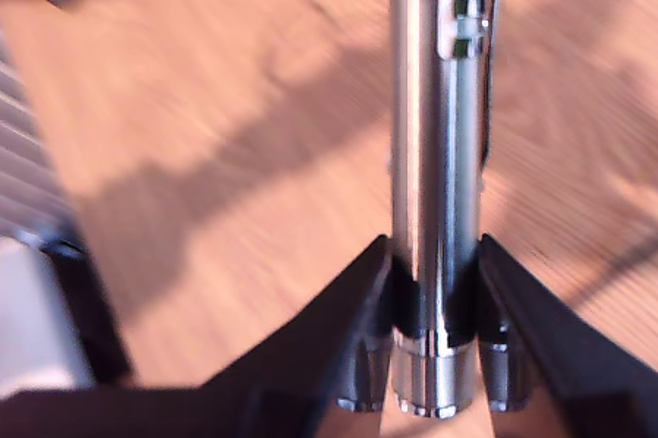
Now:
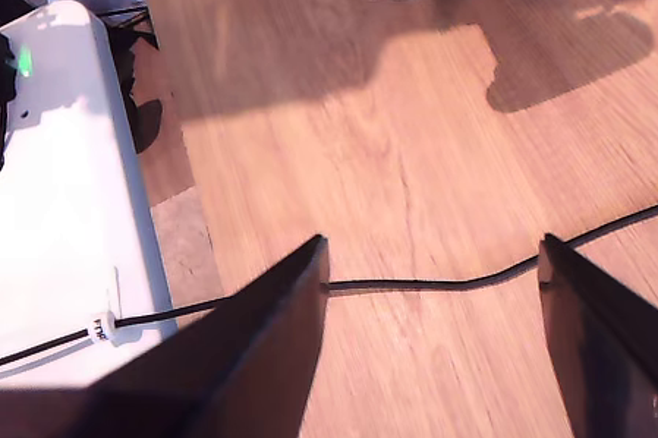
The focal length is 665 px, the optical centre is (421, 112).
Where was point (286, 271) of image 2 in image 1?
on the gripper
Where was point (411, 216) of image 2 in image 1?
hidden
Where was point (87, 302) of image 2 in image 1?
out of view
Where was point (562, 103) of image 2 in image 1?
hidden
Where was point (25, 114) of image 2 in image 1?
out of view
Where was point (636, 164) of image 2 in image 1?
[550, 260]
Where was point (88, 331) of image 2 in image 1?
out of view
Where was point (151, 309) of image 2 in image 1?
out of view
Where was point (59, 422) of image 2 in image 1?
on the gripper
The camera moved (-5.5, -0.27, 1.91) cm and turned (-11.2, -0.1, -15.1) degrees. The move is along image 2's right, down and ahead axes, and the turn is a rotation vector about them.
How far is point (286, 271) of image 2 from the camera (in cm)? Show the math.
Same point in image 1: it moves with the camera, so can't triangulate
Estimated depth ≈ 11.2 cm
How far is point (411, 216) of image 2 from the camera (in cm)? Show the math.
Same point in image 1: hidden, so can't triangulate
Estimated depth ≈ 36.1 cm
